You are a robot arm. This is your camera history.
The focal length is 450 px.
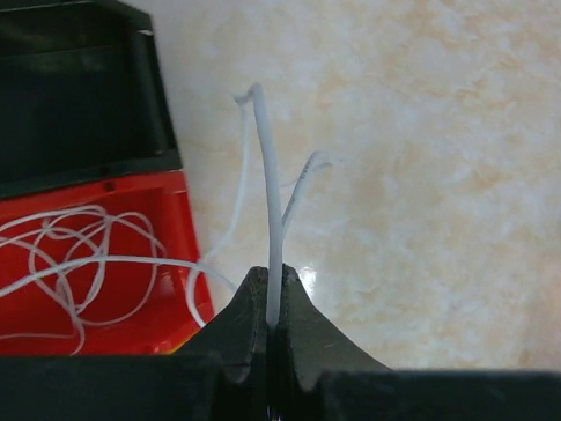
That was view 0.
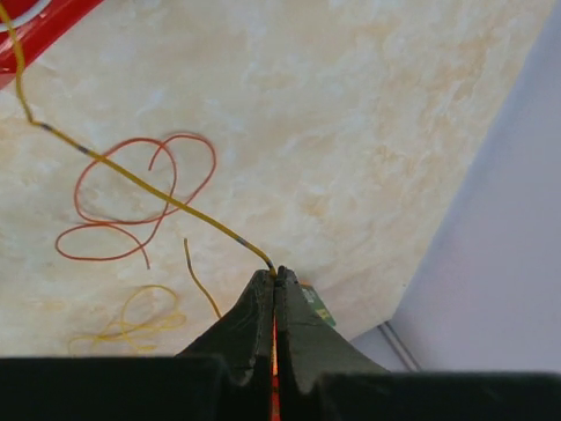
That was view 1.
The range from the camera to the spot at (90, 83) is 0.265m.
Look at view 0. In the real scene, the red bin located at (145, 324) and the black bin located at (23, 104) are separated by 0.194m, point to point.
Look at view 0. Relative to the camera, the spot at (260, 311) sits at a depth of 0.102m.
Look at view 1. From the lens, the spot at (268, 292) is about 0.117m away.
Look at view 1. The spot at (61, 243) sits 0.346m from the camera.
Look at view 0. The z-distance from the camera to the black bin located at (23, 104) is 0.341m.
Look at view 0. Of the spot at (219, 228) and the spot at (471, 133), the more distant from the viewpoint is the spot at (471, 133).
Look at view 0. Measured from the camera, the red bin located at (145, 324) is 0.353m away.
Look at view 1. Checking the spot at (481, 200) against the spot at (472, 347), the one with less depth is the spot at (481, 200).
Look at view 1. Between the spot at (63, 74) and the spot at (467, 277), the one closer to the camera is the spot at (63, 74).
